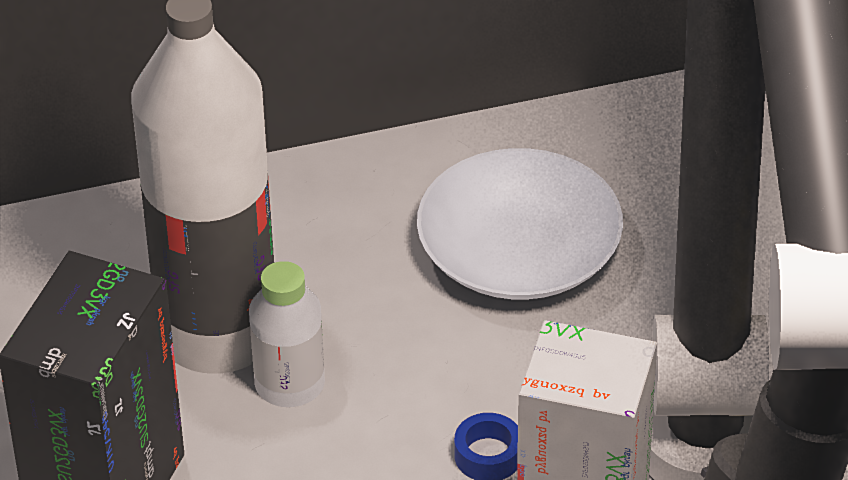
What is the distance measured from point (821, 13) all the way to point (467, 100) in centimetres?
72.4

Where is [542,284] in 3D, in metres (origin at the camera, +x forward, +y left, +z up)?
(2.262, -0.087, -0.033)

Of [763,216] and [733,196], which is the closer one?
[733,196]

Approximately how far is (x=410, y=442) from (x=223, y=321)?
0.514ft

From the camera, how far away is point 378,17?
90.57 inches

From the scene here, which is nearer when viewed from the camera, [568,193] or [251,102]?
[251,102]

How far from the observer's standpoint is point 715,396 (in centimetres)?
206.1

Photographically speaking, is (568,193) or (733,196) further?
(568,193)

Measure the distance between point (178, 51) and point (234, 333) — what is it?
9.77 inches

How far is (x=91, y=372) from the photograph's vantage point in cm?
197.0

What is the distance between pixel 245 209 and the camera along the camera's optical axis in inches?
82.95

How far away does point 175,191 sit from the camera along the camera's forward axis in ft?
6.83

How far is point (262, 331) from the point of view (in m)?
2.14

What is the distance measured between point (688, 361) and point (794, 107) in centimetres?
41.0

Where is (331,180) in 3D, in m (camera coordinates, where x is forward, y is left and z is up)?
(2.346, 0.070, 0.045)

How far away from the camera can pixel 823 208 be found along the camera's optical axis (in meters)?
1.66

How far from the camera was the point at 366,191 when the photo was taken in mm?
2337
